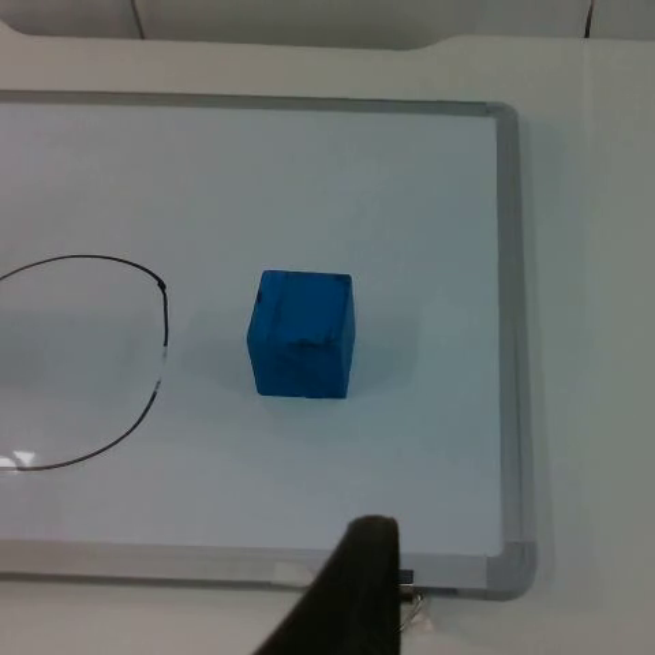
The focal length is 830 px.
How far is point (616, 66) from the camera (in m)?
0.684
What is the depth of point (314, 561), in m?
0.403
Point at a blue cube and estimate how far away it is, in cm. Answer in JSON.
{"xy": [302, 335], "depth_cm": 42.5}
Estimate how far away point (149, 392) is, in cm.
46.8
